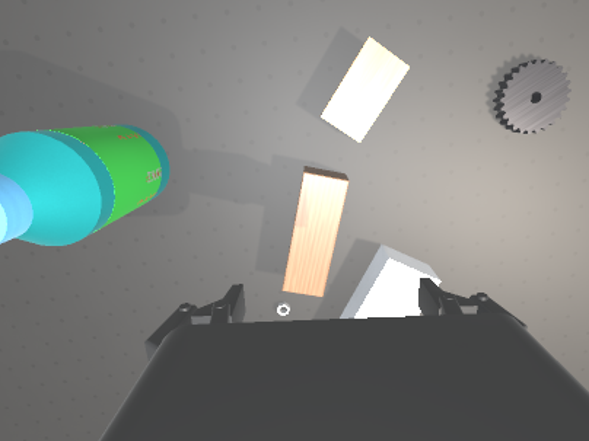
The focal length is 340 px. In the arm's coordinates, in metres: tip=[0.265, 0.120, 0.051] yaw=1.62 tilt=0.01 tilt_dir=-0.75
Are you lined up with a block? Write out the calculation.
Block: pixel (315, 230)
Spot straight below the gripper: (326, 241)
Offset right in the image: about -0.008 m
Offset up in the image: about 0.007 m
Image right, in the arm's axes = (cos(yaw), sin(yaw)) = (cos(1.62), sin(1.62)) = (-0.049, 0.999)
Image up, in the arm's axes = (-sin(yaw), cos(yaw)) = (-0.999, -0.049)
Move = offset right * image right + offset up * image up = -0.008 * (-0.049, 0.999) + 0.007 * (-0.999, -0.049) = (-0.007, -0.008) m
New position = tip + move = (0.265, 0.120) + (-0.007, -0.008) = (0.258, 0.112) m
Length of the move = sqrt((-0.007)^2 + (-0.008)^2) = 0.011 m
Lined up (within 0.02 m)? 0.011 < 0.02, so yes
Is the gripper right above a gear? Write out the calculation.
Gear: pixel (543, 93)
Spot straight below the gripper: (326, 241)
Offset right in the image: about 0.153 m
Offset up in the image: about 0.098 m
Image right, in the arm's axes = (cos(yaw), sin(yaw)) = (cos(1.62), sin(1.62)) = (-0.049, 0.999)
Image up, in the arm's axes = (-sin(yaw), cos(yaw)) = (-0.999, -0.049)
Move = offset right * image right + offset up * image up = 0.153 * (-0.049, 0.999) + 0.098 * (-0.999, -0.049) = (-0.105, 0.148) m
New position = tip + move = (0.265, 0.120) + (-0.105, 0.148) = (0.160, 0.268) m
Length of the move = sqrt((-0.105)^2 + 0.148^2) = 0.181 m
Lined up (within 0.02 m)? 0.181 >= 0.02, so no
